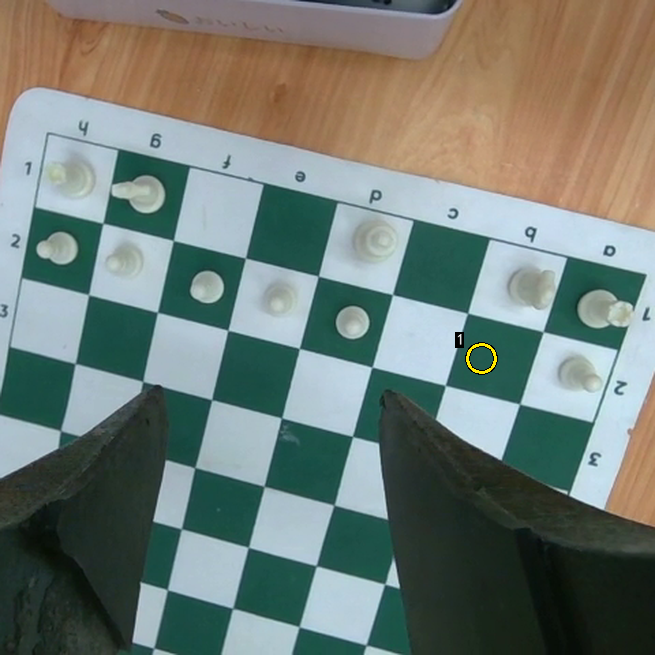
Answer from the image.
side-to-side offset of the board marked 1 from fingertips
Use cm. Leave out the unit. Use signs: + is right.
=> 10.0
